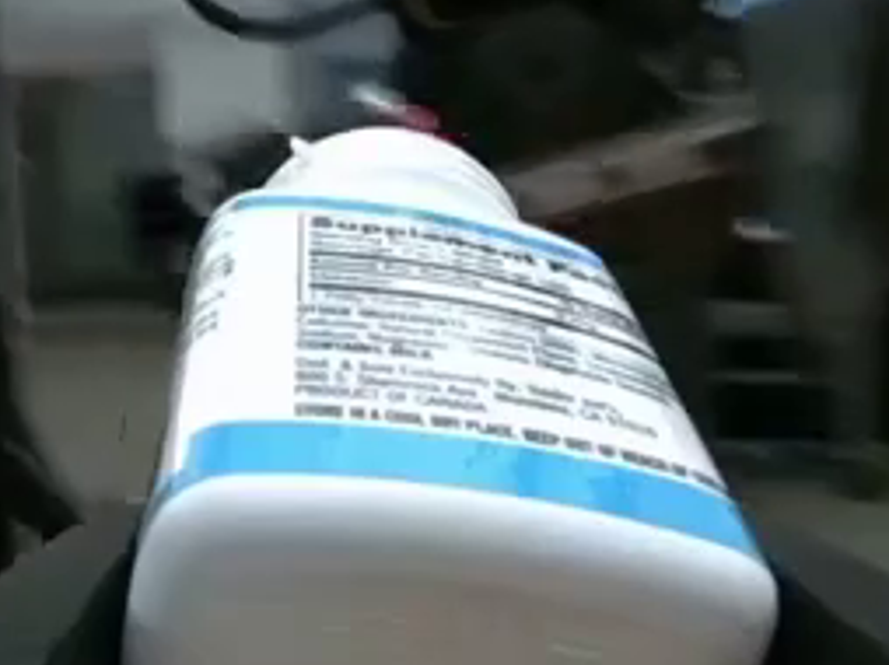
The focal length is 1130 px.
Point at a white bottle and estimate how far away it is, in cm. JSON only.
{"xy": [453, 589], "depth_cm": 8.3}
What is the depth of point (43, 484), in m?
0.614
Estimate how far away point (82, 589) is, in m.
0.084
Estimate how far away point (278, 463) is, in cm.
8.5
